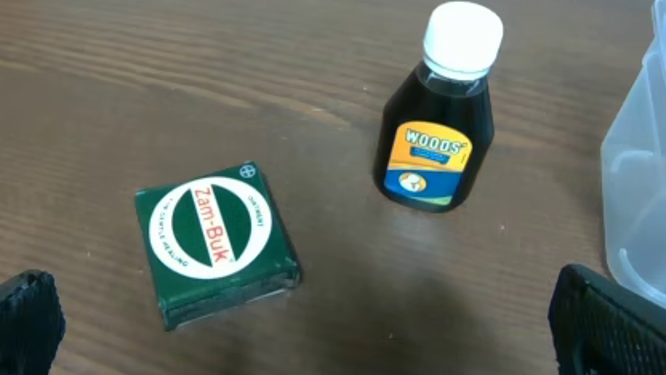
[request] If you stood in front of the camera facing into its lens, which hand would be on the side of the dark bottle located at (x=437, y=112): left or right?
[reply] Left.
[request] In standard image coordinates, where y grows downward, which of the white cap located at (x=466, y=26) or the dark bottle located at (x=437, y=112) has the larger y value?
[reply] The dark bottle.
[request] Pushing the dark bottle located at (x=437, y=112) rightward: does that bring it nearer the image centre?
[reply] No.
